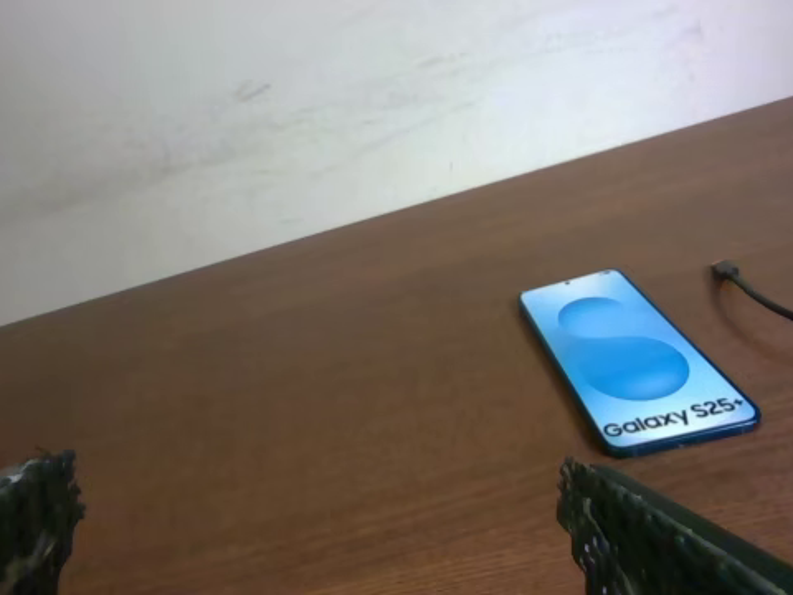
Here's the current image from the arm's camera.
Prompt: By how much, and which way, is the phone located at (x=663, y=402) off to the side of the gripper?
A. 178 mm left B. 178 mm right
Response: B. 178 mm right

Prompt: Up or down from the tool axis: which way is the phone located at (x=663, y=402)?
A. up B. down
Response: B. down

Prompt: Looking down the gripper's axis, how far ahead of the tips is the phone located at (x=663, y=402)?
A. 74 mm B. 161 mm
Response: B. 161 mm

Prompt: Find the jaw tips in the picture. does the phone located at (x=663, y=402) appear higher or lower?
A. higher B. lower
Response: A. higher

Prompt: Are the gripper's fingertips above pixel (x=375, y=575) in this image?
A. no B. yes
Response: B. yes

